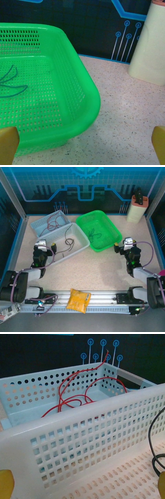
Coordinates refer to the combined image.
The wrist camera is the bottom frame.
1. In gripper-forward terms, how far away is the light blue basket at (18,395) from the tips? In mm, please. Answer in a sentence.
Looking down the gripper's axis, the fingertips are behind the light blue basket at (18,395) by 242 mm.
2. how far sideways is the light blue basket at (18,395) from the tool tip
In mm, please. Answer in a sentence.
The left/right displacement of the light blue basket at (18,395) relative to the tool tip is 145 mm to the left.
